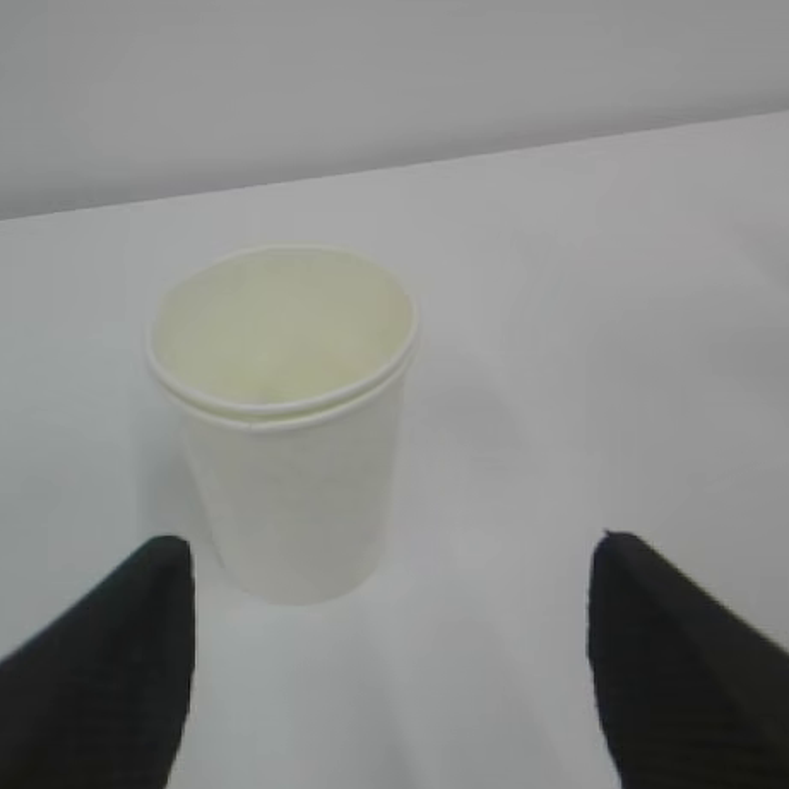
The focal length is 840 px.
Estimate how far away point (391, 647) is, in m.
0.24
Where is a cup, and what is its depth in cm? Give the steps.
Position in the image: (283, 348)
Opposite edges: (240, 584), (299, 245)
Size in pixels = √((299 - 240)² + (584 - 245)²) = 344 px
Actual size ≈ 10.2 cm
Depth = focal length · actual size / size in pixels = 840 · 10.2 / 344 = 24.9 cm
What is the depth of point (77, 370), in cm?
34.2
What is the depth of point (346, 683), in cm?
23.2
